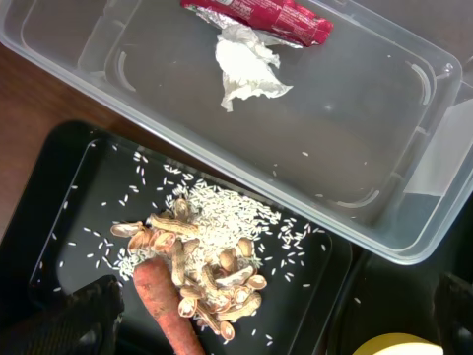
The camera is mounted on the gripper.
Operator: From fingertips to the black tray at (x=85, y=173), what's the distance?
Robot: From the fingertips, the distance to the black tray at (x=85, y=173) comes to 28.0 cm.
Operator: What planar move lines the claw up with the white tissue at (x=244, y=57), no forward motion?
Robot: The alignment correction needed for the white tissue at (x=244, y=57) in the gripper's own frame is 2.8 cm left and 4.6 cm up.
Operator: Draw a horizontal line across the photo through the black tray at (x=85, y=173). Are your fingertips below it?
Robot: Yes.
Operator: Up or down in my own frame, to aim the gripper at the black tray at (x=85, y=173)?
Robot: In the gripper's frame, pointing straight at the black tray at (x=85, y=173) requires the gripper to move down.
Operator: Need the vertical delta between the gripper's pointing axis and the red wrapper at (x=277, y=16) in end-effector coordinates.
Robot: In the wrist camera image, the vertical offset of the red wrapper at (x=277, y=16) from the gripper's pointing line is 7.7 cm up.
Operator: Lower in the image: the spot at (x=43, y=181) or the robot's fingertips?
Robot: The robot's fingertips are lower in the image.
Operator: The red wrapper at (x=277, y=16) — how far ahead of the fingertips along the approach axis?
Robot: The red wrapper at (x=277, y=16) lies ahead of the gripper tips, along the gripper axis, by 26.0 cm.
